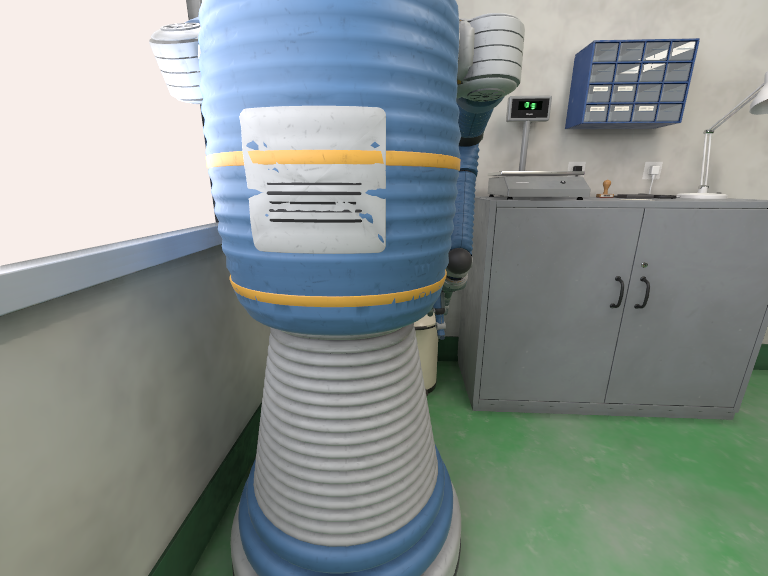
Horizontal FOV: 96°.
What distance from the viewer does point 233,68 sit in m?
0.49

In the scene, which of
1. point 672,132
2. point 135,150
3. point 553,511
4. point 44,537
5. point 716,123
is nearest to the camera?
point 44,537

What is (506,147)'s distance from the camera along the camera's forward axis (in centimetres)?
164.3

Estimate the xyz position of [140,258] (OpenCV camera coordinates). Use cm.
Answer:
(-45.0, -5.4, 64.4)

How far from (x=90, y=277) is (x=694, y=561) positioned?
59.99 inches

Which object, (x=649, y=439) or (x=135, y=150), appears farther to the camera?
(x=649, y=439)

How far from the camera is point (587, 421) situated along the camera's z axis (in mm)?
1467

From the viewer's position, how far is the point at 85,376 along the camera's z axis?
1.940ft

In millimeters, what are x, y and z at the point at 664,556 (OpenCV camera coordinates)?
(752, 719, 934)

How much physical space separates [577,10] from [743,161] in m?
1.03

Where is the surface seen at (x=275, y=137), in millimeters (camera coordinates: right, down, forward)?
(-154, -213, 494)

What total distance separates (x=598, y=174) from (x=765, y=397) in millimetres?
1305

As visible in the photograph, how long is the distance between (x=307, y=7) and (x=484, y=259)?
1.05 metres

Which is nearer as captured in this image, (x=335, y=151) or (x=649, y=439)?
(x=335, y=151)

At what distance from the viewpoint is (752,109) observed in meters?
1.29

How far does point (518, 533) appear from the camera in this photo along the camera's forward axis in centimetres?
99.5

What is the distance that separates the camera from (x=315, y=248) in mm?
538

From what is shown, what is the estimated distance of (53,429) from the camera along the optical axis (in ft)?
1.76

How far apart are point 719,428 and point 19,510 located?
2.12 meters

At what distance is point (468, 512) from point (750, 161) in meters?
1.99

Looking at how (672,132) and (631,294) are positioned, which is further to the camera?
(672,132)

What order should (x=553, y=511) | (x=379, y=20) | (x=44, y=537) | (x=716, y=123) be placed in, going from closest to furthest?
1. (x=379, y=20)
2. (x=44, y=537)
3. (x=553, y=511)
4. (x=716, y=123)

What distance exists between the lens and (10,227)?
1.541 ft
